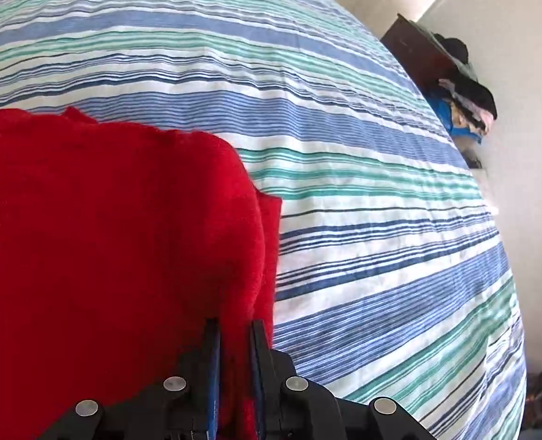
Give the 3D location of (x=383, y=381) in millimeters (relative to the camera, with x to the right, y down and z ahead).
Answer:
(96, 126, 192)

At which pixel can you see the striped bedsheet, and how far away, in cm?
(376, 244), 24.9 cm

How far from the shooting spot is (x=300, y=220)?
0.725 ft

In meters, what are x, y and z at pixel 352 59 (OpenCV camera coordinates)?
(0.159, -0.300, 0.458)

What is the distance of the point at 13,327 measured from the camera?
0.275 feet

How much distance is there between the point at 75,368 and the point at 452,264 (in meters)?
0.38

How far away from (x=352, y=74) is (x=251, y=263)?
0.42 m

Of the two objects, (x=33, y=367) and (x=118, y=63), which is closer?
(x=33, y=367)

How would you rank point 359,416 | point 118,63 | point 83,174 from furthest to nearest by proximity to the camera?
point 118,63
point 83,174
point 359,416

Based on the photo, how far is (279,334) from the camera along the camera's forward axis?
177 millimetres

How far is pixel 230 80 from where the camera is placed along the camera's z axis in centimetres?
26.5

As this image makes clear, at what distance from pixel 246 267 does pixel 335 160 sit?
0.18m

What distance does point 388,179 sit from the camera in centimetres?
30.5

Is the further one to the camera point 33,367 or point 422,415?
point 422,415

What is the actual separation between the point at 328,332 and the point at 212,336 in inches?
4.74

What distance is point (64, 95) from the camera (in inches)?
7.14

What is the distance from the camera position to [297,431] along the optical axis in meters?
0.06

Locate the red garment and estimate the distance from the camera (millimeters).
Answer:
[106, 244], 123 millimeters

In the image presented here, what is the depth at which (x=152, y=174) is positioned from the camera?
5.90 inches
